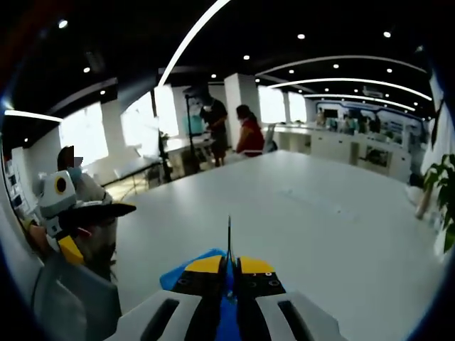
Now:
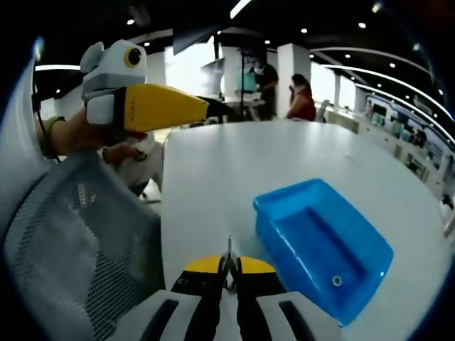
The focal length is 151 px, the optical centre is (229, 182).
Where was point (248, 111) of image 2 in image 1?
[200, 152]
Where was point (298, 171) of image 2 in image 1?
[221, 231]
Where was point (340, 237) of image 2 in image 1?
hidden
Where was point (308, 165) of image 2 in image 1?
[233, 221]
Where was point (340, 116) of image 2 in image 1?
[292, 133]
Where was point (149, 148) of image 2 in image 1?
hidden
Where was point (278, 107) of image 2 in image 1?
[232, 139]
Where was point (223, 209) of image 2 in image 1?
[156, 279]
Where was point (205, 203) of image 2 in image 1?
[144, 275]
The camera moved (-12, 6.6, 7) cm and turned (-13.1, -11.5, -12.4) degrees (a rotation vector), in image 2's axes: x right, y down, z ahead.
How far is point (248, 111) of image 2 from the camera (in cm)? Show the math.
Same point in image 1: (200, 152)
Lens distortion: too large to triangulate
Depth by eye ≈ 216.1 cm
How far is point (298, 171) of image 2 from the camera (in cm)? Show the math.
Same point in image 1: (221, 231)
Lens distortion: too large to triangulate
Depth by eye ≈ 32.0 cm
